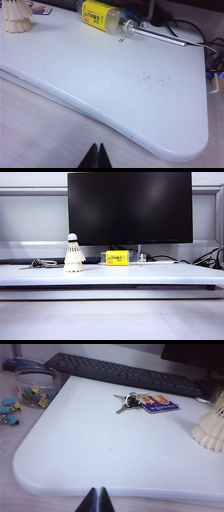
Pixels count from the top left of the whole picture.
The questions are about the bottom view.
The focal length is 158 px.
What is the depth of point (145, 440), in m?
0.28
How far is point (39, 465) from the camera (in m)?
0.20
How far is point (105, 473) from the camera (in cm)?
20.4
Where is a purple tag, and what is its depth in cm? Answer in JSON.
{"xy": [145, 402], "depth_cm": 37.8}
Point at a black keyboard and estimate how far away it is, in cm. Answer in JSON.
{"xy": [122, 373], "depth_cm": 45.7}
